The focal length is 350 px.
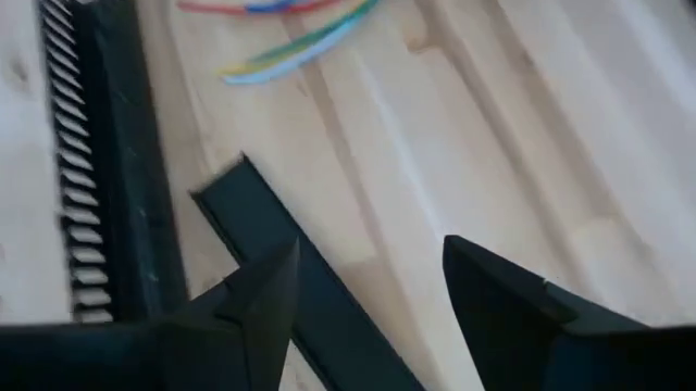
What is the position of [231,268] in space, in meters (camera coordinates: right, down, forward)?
(-0.084, 0.053, 0.257)

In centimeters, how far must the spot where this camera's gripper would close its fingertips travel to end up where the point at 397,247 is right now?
15.1

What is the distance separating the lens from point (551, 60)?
0.284 m

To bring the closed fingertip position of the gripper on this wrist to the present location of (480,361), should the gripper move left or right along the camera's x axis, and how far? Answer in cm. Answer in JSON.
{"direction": "right", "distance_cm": 2.2}

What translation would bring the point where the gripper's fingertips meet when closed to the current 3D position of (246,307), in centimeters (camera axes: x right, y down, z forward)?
(-2.8, 0.1, -4.7)

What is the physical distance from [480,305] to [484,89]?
237mm

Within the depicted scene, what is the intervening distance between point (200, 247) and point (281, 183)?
75 mm

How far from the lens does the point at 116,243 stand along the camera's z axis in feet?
0.847

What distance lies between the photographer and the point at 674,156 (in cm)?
26.4

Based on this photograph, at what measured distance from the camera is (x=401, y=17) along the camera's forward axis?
11.66 inches

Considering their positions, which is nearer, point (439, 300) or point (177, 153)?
point (439, 300)

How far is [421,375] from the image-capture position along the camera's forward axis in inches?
9.37

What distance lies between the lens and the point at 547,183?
10.36 inches

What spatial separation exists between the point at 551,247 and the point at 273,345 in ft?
0.797

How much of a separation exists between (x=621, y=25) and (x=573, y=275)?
21.1 centimetres

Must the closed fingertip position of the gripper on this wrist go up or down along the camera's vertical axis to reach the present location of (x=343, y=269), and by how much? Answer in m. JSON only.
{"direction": "down", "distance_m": 0.035}

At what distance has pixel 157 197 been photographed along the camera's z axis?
26.6cm

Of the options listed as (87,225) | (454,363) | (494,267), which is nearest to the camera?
(494,267)

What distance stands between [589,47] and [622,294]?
0.195 meters

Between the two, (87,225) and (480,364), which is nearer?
(480,364)

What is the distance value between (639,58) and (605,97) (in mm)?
47

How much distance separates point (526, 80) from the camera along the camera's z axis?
0.922 ft

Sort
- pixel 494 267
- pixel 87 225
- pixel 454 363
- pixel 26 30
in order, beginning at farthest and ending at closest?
pixel 26 30 → pixel 87 225 → pixel 454 363 → pixel 494 267

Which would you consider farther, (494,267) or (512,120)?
(512,120)

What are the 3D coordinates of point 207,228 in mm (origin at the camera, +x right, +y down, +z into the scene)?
(-104, 25, 263)

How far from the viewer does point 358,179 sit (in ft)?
0.880

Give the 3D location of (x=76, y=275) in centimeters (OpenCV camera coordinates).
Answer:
(-19.6, 5.8, 25.5)
